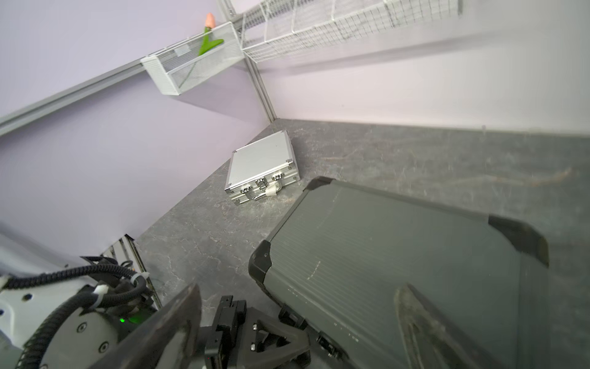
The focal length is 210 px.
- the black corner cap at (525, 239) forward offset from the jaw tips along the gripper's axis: 108 millimetres
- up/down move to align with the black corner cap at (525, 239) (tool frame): down 62 millimetres
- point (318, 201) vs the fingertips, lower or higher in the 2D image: higher
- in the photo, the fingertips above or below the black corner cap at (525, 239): below
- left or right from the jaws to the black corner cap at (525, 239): right
